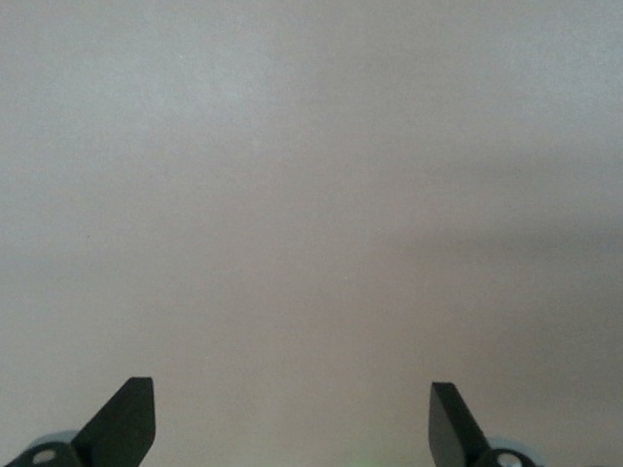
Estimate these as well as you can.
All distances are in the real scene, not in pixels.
A straight line from pixel (451,102) to pixel (515,222) would be seventeen centimetres long.
From the lens, pixel (212,214) is about sixty-two centimetres away.
From the viewpoint of this photo, pixel (451,102) is fifty-six centimetres away.
The z-distance from the camera to pixel (117,80) is fifty-nine centimetres.
The distance between the lens and pixel (515,222) is fifty-nine centimetres.
From the viewpoint of this photo, pixel (319,134) is fifty-eight centimetres away.
